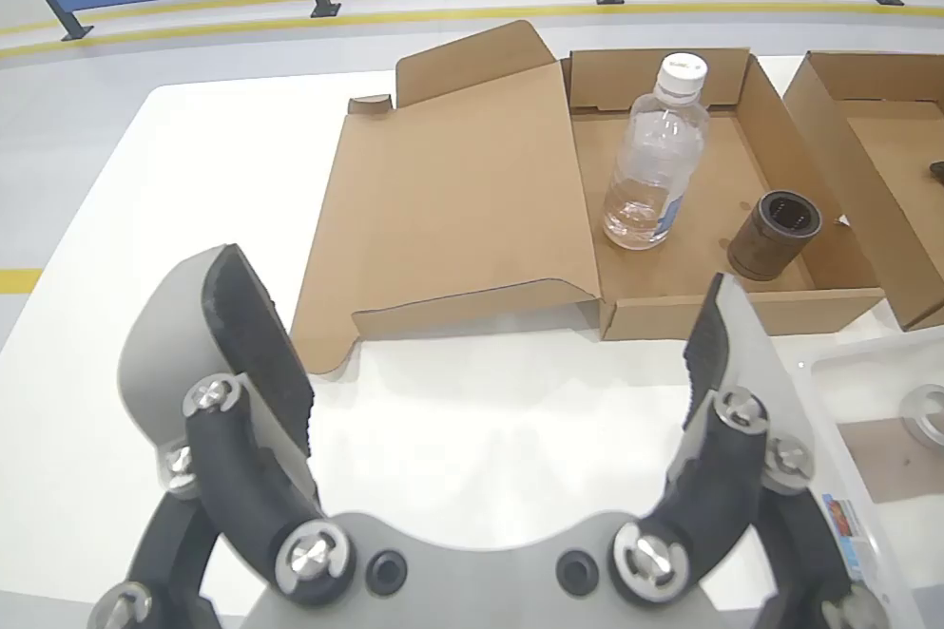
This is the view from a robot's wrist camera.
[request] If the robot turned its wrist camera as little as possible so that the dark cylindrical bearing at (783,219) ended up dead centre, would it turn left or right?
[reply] right
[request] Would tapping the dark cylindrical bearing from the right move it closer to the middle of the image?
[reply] yes
